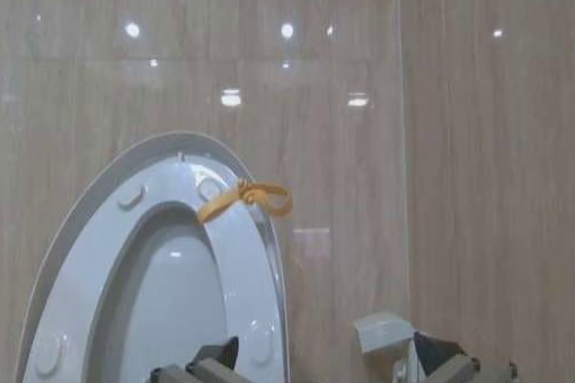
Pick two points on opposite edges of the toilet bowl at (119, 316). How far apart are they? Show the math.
True size ≈ 40.6 cm
Endpoints: (28, 316), (284, 316)
Size in the image = 284 − 28 = 256 px
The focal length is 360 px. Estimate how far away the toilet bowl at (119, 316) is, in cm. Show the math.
Distance from the camera = focal length × true size / size in the image = 360 × 40.6 / 256 = 57.1 cm
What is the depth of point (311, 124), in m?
0.943
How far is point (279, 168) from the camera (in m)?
0.929
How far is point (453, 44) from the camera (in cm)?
66.1
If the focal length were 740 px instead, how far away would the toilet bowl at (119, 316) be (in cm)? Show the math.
Distance from the camera = focal length × true size / size in the image = 740 × 40.6 / 256 = 117.4 cm
